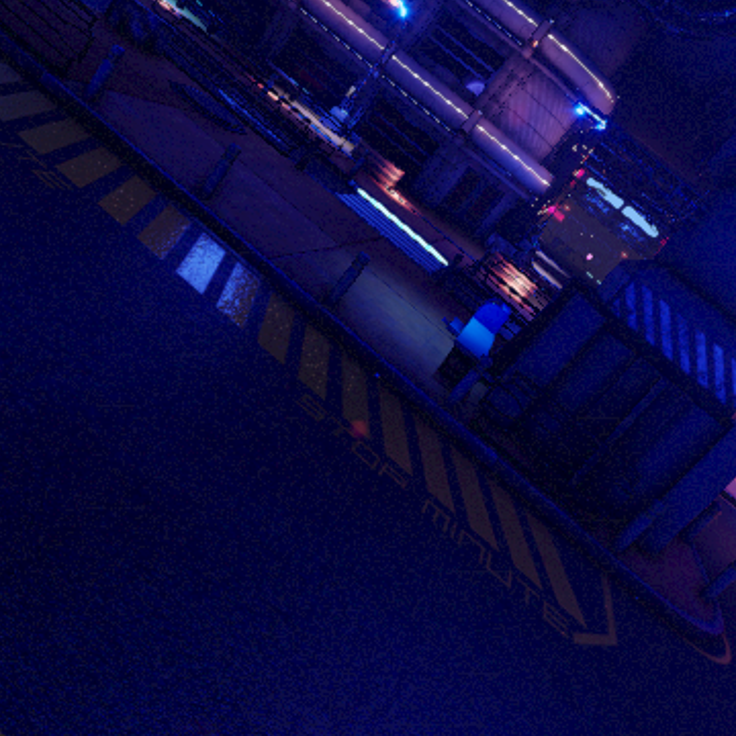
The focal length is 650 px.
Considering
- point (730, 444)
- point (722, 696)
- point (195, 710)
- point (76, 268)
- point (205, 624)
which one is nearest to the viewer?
point (195, 710)

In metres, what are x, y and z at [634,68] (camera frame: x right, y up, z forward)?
(14.39, 16.15, 32.46)

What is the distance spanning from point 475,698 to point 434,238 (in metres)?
19.2

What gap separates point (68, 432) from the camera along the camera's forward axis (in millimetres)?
5639

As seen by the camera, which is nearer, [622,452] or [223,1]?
[622,452]

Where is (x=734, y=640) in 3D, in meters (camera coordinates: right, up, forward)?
(6.48, -4.74, 11.56)

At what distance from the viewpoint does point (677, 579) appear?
11.5 metres

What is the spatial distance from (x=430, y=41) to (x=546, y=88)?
5.72m

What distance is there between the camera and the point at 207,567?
5468mm

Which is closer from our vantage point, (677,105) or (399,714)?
(399,714)

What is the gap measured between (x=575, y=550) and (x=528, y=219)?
28.8 meters

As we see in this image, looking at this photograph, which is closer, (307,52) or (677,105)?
(307,52)

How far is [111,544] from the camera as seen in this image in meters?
5.08

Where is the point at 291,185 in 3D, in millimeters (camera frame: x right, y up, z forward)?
(-1856, 4598, 16053)

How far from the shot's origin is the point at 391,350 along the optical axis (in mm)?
11349

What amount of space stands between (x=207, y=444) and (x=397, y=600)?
2373 millimetres

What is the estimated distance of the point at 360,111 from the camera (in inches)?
1153

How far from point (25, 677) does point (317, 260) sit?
31.0 feet

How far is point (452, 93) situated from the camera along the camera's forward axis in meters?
27.3

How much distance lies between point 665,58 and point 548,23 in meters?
8.83

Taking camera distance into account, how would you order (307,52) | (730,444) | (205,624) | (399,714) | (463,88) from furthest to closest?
(307,52) → (463,88) → (730,444) → (399,714) → (205,624)

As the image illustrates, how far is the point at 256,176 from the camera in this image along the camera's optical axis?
47.8 ft

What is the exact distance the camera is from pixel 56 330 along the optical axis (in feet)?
21.4
